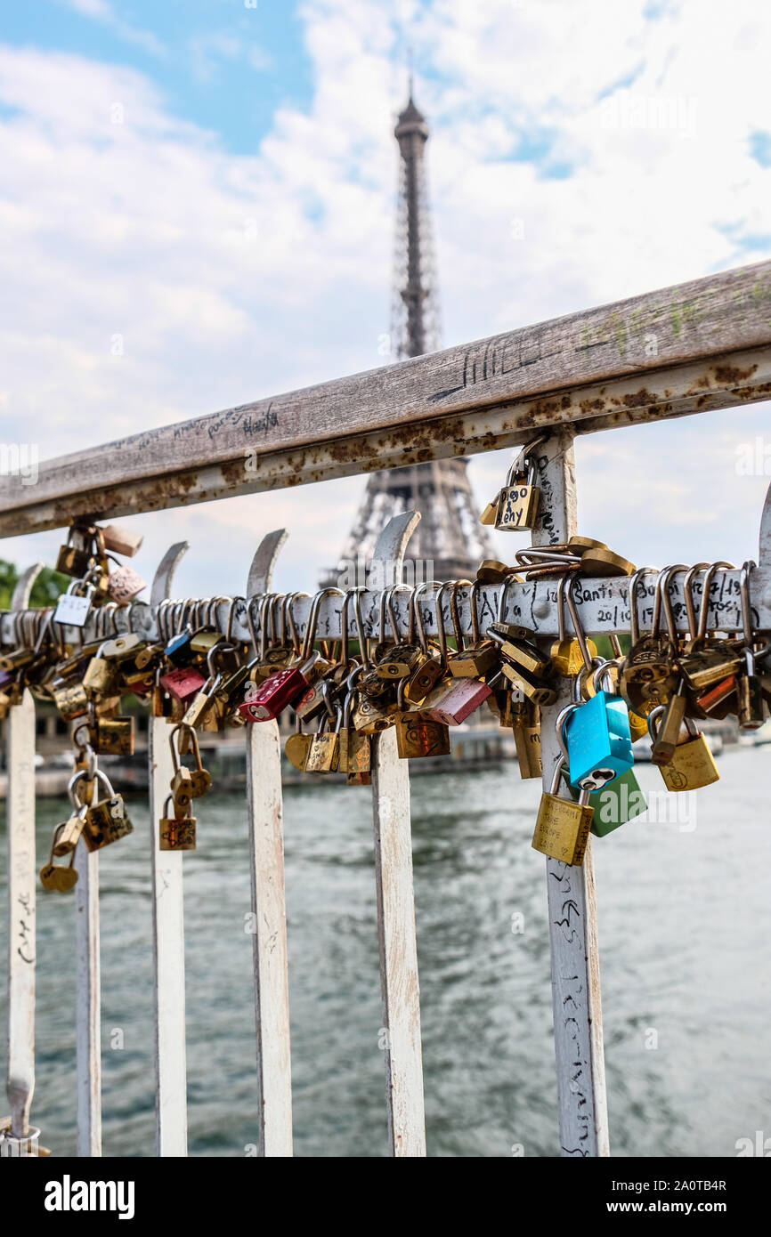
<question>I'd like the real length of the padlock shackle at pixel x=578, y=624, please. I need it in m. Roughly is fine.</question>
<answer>close to 0.05 m</answer>
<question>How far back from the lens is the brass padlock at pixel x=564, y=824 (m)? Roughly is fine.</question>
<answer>The depth is 0.77 m.</answer>
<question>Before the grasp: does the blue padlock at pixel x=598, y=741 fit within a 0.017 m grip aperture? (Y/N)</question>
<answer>N</answer>
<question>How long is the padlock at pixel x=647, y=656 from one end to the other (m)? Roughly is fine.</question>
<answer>It's 0.08 m long.</answer>
